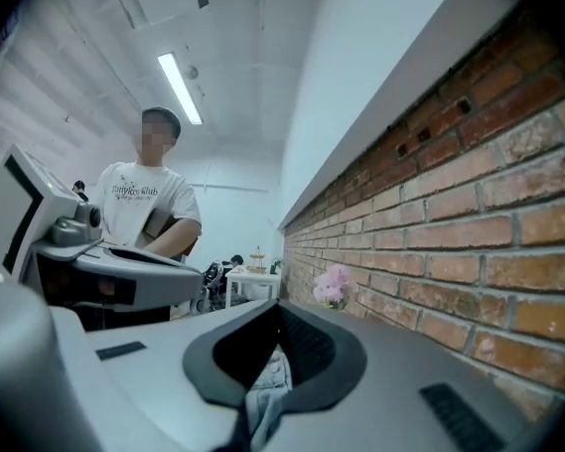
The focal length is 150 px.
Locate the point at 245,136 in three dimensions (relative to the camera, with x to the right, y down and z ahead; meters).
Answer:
(-0.734, -1.796, 2.717)

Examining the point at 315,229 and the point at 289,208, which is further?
the point at 289,208

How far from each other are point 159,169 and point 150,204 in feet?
0.589

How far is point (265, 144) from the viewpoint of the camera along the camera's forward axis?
9.512 feet

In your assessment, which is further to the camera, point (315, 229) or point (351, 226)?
point (315, 229)

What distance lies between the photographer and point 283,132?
2.479m

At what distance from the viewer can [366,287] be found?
41.8 centimetres

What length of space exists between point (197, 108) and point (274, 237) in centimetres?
239.1

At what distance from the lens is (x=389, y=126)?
1.133ft

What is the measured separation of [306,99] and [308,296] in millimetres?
1423

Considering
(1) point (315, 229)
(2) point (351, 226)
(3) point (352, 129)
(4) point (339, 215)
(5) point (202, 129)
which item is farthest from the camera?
(5) point (202, 129)

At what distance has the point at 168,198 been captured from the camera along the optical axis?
535 mm

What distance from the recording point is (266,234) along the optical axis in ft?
8.858

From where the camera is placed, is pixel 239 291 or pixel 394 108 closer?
pixel 394 108

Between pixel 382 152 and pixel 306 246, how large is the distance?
89.6 centimetres

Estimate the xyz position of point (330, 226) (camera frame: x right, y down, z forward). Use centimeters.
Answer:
(25.4, -0.1, 77.5)

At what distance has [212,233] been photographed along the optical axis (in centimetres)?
259.5

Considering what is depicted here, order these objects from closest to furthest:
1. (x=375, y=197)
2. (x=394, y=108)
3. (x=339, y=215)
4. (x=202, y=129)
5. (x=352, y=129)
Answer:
(x=394, y=108) < (x=352, y=129) < (x=375, y=197) < (x=339, y=215) < (x=202, y=129)

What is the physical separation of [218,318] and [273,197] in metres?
2.800

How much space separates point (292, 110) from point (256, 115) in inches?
29.83

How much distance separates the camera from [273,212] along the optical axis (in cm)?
276.9

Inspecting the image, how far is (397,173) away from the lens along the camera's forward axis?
338 mm

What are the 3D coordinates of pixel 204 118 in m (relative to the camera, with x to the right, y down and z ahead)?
(-1.416, -1.954, 2.211)
